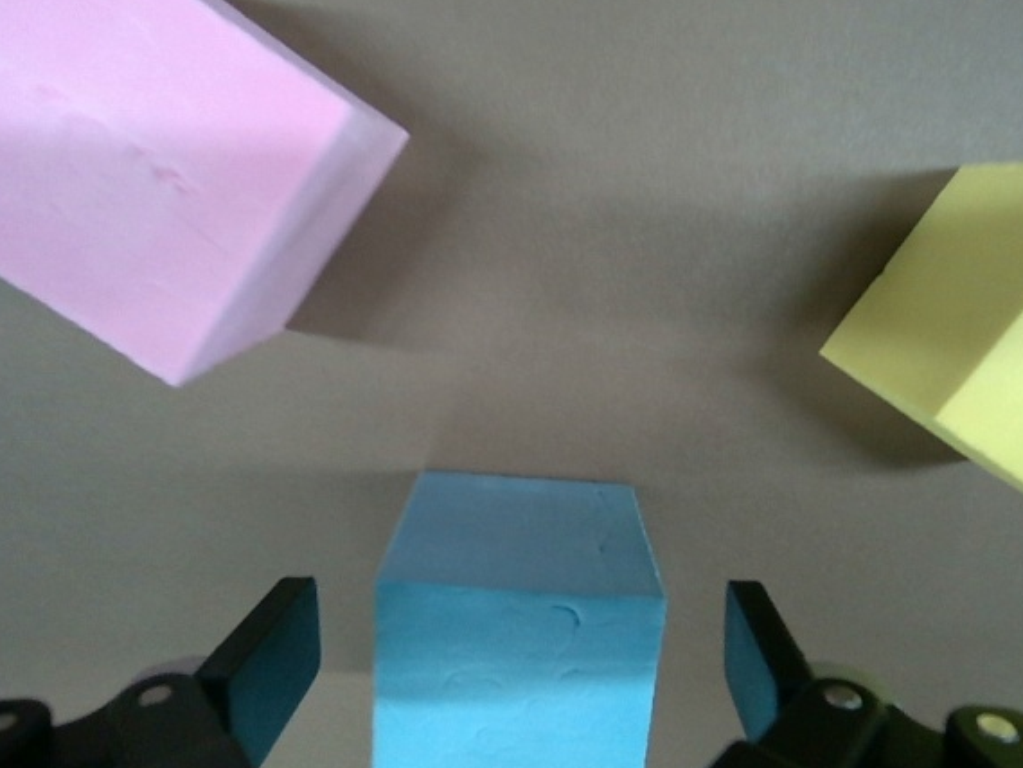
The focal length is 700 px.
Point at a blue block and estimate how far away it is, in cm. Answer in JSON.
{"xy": [520, 608], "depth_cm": 14.2}
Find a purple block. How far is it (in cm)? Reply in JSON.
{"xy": [177, 169], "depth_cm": 12.2}
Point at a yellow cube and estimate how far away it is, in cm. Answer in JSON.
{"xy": [993, 331], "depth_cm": 13.6}
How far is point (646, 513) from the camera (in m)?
0.206
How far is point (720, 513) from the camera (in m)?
0.207
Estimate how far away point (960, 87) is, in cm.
18.1
